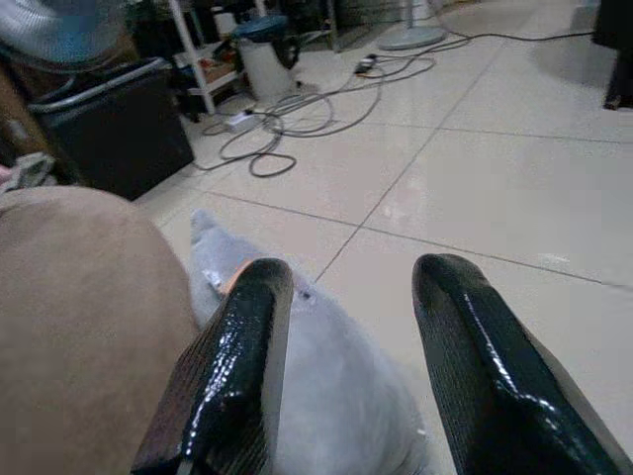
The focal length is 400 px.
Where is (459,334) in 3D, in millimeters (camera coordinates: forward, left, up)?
(71, -24, -17)

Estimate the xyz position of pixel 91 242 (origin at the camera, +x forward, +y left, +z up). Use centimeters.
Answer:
(40.6, 22.8, -0.7)

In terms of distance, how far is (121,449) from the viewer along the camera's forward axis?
0.251m

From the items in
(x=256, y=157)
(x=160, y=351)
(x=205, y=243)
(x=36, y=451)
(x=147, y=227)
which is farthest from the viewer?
(x=256, y=157)

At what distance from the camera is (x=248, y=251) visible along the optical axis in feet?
1.240

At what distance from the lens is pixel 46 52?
1.118m

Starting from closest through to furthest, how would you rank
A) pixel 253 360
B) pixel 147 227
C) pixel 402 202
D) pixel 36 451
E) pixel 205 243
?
1. pixel 253 360
2. pixel 36 451
3. pixel 205 243
4. pixel 147 227
5. pixel 402 202

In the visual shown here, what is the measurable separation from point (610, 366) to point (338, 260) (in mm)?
519

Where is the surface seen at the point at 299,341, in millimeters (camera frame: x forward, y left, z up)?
(320, 16, -83)

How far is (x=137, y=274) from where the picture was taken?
371mm

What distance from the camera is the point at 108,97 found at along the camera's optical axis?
3.858 ft

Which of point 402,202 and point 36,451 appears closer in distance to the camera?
point 36,451

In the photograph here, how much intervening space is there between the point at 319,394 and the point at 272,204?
2.844 feet

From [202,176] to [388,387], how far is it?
111.0 cm

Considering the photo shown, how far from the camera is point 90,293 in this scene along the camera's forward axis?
0.340 meters

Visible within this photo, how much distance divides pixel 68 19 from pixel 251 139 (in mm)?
628

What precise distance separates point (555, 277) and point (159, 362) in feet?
2.451

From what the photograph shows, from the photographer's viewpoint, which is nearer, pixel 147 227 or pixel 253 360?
pixel 253 360

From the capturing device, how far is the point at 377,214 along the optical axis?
3.310 feet

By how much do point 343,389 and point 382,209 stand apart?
0.747m

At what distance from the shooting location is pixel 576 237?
0.844 meters

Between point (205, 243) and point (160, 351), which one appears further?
point (205, 243)

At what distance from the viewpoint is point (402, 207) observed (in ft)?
3.321
